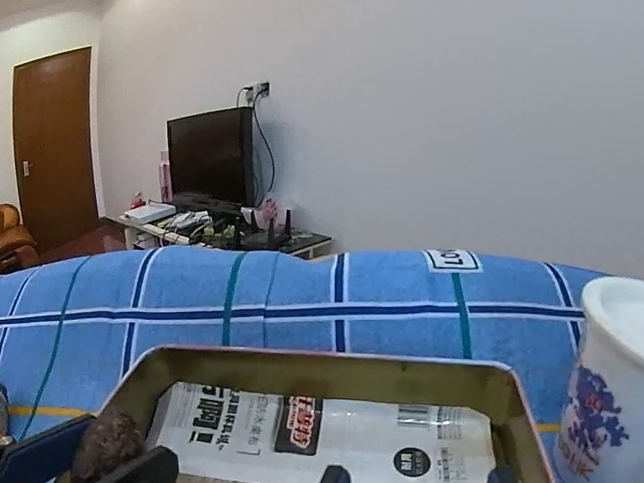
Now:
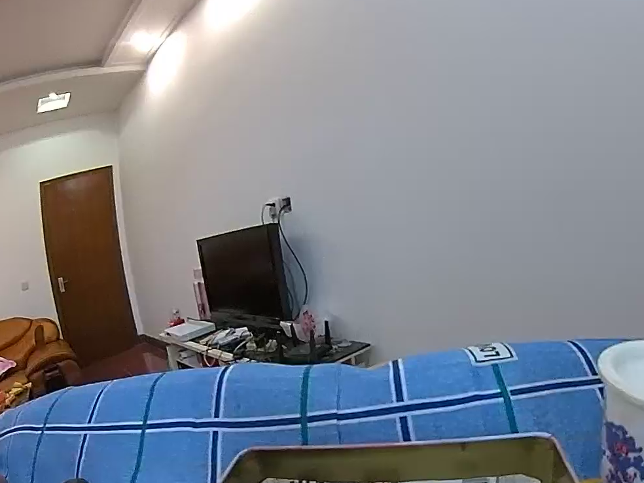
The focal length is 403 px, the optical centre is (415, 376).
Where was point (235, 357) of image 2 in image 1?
[191, 242]
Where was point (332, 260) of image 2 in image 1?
[303, 149]
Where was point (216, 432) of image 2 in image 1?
[133, 325]
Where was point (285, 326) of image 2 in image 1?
[246, 212]
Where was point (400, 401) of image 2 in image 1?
[338, 301]
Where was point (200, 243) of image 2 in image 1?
[170, 124]
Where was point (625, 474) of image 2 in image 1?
[593, 434]
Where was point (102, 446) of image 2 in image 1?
[20, 341]
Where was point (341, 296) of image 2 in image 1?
[309, 187]
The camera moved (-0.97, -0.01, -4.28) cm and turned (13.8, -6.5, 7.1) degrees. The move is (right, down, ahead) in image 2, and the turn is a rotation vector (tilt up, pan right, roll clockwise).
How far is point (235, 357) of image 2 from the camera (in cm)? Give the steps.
Match in image 1: (191, 242)
Lens distortion: too large to triangulate
Depth ≈ 159.8 cm
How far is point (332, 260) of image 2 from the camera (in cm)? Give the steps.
Match in image 1: (303, 149)
Lens distortion: too large to triangulate
Depth ≈ 161.6 cm
